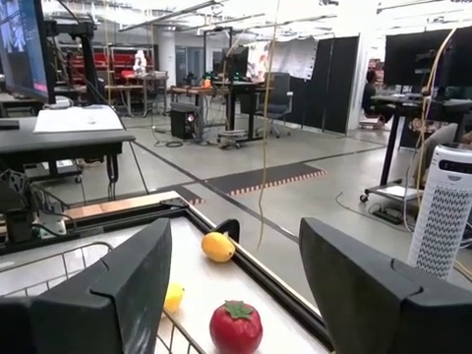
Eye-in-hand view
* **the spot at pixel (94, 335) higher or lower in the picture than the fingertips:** Lower
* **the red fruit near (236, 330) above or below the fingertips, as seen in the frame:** Below
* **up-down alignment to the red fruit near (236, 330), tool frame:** Down: 261 millimetres
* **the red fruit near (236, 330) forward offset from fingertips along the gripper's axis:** 211 millimetres
